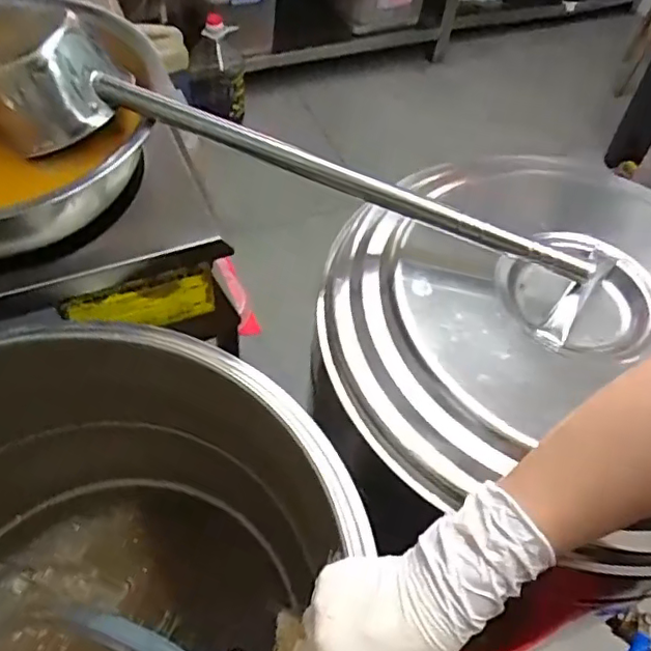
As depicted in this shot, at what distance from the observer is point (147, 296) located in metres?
0.631

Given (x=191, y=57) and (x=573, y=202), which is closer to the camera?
(x=573, y=202)

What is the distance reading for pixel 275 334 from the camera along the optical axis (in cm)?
133.8

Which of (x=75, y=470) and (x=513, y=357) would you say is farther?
(x=75, y=470)

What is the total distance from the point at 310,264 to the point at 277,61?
0.842m

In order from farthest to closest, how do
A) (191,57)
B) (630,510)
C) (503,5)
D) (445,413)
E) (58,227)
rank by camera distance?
(503,5), (191,57), (58,227), (445,413), (630,510)

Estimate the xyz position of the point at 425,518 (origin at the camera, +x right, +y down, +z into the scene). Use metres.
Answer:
(0.073, 0.141, 0.445)

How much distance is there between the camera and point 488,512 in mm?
352

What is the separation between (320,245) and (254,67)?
0.823 meters

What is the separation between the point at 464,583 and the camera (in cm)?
34.0

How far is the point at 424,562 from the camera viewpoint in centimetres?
35.9

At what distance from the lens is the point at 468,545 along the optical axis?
34.9 centimetres

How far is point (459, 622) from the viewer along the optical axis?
343 mm

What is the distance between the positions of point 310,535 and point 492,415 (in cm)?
18.8

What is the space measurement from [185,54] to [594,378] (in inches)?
60.94

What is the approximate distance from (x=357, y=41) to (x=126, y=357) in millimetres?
1730

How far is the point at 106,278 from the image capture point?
1.938ft

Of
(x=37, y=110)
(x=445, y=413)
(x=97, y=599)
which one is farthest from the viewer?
(x=97, y=599)

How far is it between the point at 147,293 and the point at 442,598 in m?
0.422

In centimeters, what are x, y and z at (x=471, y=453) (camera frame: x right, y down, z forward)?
(10.7, 9.4, 44.9)

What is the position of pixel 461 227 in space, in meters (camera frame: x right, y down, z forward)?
(0.115, -0.082, 0.516)

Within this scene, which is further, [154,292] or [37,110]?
[154,292]

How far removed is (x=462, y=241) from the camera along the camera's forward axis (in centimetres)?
52.2
